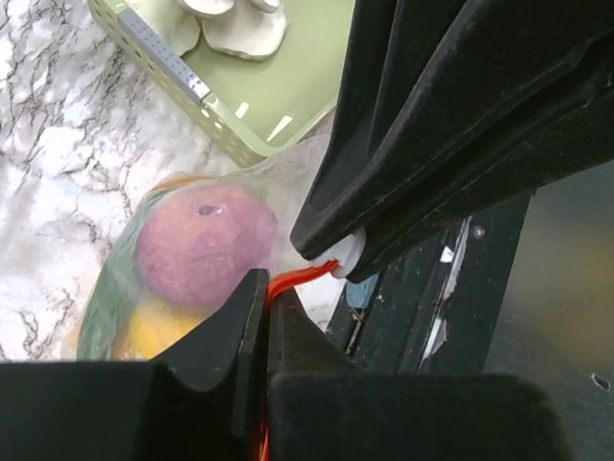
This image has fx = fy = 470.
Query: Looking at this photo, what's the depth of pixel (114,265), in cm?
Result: The camera is 23.0 cm from pixel (114,265).
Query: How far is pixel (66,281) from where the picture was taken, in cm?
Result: Looks like 34.1 cm.
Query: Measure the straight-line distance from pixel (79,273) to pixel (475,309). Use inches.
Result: It's about 13.7 in.
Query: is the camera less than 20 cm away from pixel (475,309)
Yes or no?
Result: No.
